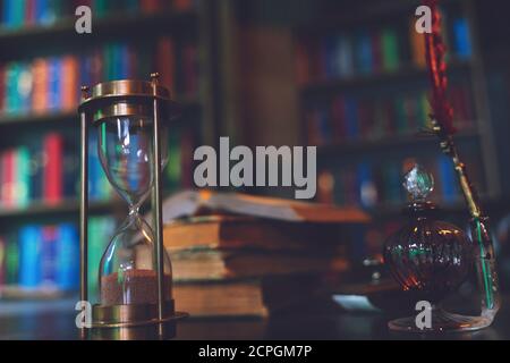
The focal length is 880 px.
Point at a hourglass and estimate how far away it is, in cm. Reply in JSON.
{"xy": [134, 182], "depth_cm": 60.2}
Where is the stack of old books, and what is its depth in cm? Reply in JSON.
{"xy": [252, 251], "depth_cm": 70.4}
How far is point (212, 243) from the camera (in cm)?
68.5
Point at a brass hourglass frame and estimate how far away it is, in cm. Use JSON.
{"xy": [96, 115], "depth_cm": 57.9}
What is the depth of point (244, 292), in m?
0.69
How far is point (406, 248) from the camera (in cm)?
57.3
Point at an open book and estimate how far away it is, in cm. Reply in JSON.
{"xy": [256, 209], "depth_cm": 69.8}
